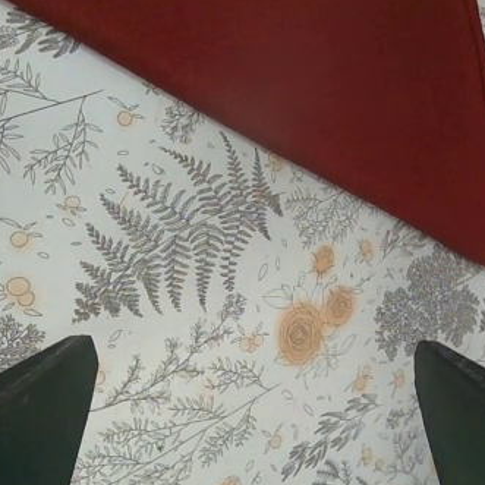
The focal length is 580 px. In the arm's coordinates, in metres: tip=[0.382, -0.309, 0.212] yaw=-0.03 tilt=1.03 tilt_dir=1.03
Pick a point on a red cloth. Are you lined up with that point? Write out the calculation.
Red cloth: pixel (330, 41)
Where the gripper would land if lowered vertically: (27, 307)
Offset right in the image ≈ 0.202 m
Offset up in the image ≈ 0.179 m
Image right, in the arm's axes = (cos(yaw), sin(yaw)) = (cos(-0.03), sin(-0.03)) = (1.000, -0.030)
Image up, in the arm's axes = (-sin(yaw), cos(yaw)) = (0.030, 1.000)
Move = offset right × image right + offset up × image up = 0.202 × (1.000, -0.030) + 0.179 × (0.030, 1.000) = (0.207, 0.173) m
Target = tip + move = (0.382, -0.309) + (0.207, 0.173) = (0.589, -0.136) m
Distance to move = √(0.207² + 0.173²) = 0.270 m
Lined up (within 0.02 m)? 0.270 ≥ 0.02, so no
